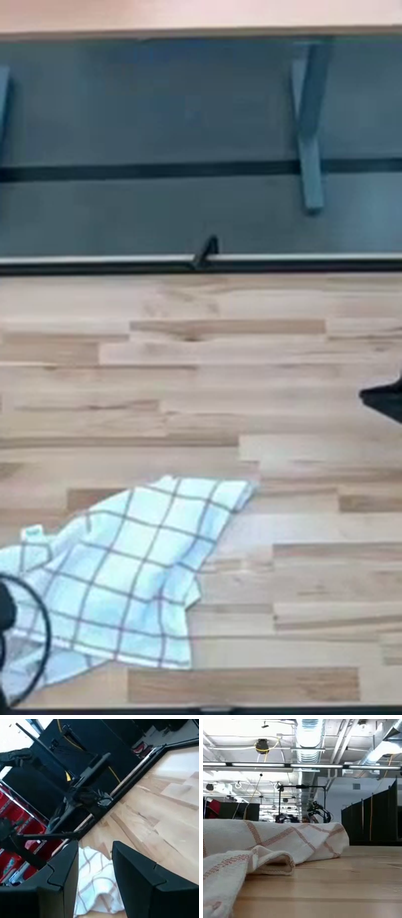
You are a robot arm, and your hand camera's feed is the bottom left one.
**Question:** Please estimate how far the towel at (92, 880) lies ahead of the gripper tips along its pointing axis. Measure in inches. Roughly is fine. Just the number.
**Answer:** 11

